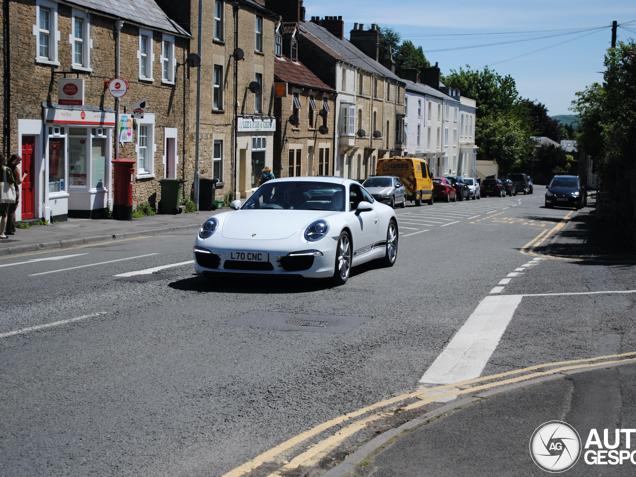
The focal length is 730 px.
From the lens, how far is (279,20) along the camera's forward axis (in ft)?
133

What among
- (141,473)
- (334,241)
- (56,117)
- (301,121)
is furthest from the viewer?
(301,121)

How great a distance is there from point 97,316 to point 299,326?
220cm

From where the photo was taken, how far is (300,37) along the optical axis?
50.2 metres

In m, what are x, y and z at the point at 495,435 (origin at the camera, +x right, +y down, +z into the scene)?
(1.11, 1.23, 4.61)

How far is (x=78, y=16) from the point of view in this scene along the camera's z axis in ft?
71.2

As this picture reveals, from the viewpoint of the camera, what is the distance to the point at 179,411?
4959 millimetres

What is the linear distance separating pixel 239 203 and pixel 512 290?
427cm

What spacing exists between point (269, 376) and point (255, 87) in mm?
30101

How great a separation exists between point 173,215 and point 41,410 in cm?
2176

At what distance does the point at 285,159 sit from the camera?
4078cm

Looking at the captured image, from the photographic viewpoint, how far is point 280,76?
40.2 metres

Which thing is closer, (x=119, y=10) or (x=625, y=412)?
(x=625, y=412)

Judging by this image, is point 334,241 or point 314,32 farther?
point 314,32

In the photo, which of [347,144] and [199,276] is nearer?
[199,276]

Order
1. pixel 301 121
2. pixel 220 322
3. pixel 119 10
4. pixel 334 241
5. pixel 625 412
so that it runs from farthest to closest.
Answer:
1. pixel 301 121
2. pixel 119 10
3. pixel 334 241
4. pixel 220 322
5. pixel 625 412

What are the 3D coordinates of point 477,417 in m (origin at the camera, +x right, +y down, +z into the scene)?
(1.07, 1.20, 4.93)

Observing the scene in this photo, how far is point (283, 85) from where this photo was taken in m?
38.3

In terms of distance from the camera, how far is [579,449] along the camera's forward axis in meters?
4.44

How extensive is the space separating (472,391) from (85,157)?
1931cm

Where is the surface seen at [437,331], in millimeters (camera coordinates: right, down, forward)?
(1241, 970, 7668)

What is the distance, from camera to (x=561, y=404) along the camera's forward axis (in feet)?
17.0

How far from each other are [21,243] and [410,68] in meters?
64.8
